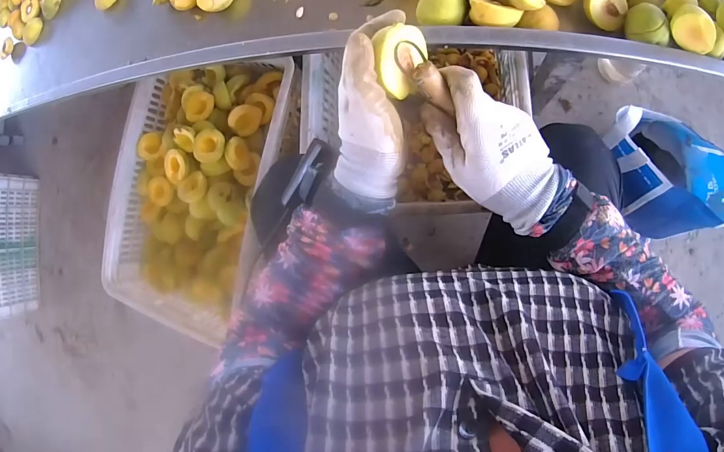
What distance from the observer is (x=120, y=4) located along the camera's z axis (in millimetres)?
535

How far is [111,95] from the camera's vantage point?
1088mm

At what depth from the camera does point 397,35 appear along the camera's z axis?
0.910ft

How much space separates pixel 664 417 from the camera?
16.6 cm

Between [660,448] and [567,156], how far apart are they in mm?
379

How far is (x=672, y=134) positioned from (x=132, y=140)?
1034 mm

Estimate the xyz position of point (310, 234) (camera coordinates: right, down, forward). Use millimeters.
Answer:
(-43, 8, 337)

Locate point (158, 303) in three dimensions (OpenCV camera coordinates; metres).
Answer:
(-0.410, 0.156, 0.724)

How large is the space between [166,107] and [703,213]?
99.7cm

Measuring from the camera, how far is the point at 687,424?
0.16m

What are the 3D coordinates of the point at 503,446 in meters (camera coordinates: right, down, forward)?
(0.079, 0.126, 0.194)

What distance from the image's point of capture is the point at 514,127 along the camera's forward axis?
11.53 inches

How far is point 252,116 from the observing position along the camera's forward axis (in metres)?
0.67

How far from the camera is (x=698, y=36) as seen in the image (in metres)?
0.29

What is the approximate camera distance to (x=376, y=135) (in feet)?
0.97

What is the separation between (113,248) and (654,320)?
898mm
